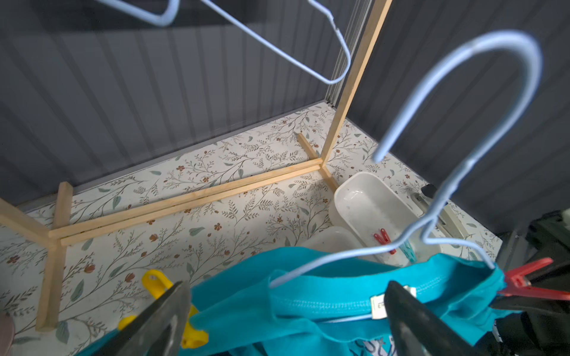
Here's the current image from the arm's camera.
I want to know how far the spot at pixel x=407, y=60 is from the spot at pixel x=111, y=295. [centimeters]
91.2 centimeters or so.
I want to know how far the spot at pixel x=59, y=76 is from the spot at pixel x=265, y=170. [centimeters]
42.5 centimeters or so.
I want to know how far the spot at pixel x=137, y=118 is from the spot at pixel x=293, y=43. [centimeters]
46.3 centimeters or so.
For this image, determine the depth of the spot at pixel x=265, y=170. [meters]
It's 0.567 meters away.
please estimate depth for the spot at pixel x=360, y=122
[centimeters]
Depth: 84.7 centimeters.
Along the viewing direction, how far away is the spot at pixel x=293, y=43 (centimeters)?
Approximately 60.1 centimeters.
